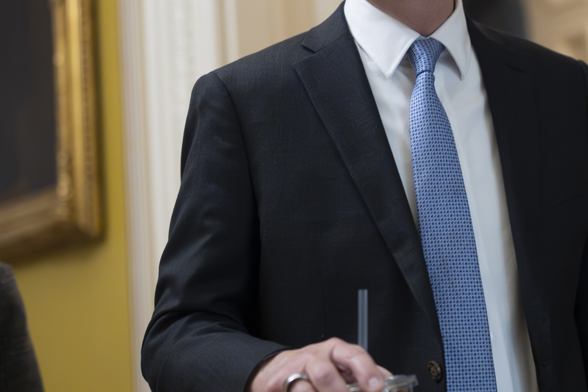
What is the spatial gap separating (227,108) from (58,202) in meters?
3.43

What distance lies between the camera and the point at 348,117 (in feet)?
5.31

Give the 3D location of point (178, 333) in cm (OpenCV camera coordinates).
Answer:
(-14, 17, 148)

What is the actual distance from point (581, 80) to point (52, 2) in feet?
12.1

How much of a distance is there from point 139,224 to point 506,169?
10.4 feet

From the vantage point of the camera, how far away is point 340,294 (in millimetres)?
1546

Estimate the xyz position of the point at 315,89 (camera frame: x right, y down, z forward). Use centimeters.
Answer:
(3, -15, 164)

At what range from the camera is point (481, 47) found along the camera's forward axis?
1.75 m

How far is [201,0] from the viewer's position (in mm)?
4560

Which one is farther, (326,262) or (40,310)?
(40,310)

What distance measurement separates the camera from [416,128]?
1610mm

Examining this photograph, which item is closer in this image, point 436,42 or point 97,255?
point 436,42

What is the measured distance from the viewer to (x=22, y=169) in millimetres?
5273

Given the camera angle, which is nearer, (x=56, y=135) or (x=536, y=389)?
(x=536, y=389)

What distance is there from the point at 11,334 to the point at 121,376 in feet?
6.68

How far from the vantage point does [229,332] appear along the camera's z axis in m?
1.43

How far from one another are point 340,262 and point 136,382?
327 centimetres

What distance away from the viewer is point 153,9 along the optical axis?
15.4ft

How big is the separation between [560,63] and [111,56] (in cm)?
334

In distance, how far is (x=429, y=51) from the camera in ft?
5.50

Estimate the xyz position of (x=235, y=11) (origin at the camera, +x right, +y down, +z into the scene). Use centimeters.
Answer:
(-22, -69, 449)
